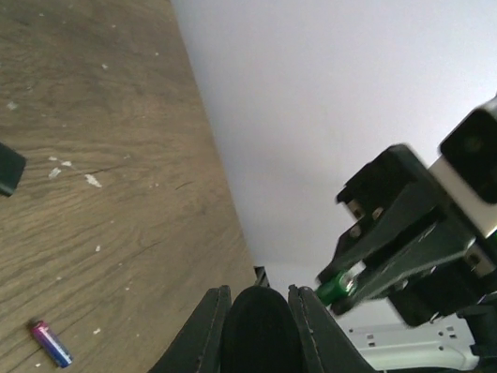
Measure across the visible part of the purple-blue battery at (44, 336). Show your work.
Physical size ~ 4.5 cm
Edges: (33, 321), (67, 365)
Apparent size = sqrt((67 - 33)**2 + (365 - 321)**2) = 56 px
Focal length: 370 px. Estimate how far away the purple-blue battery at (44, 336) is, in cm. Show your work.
Distance from the camera = focal length * physical size / apparent size = 370 * 4.5 / 56 = 29.7 cm
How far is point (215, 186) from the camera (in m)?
0.715
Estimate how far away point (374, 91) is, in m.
0.759
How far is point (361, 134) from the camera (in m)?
0.778
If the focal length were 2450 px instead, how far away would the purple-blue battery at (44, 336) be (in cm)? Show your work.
Distance from the camera = focal length * physical size / apparent size = 2450 * 4.5 / 56 = 196.9 cm
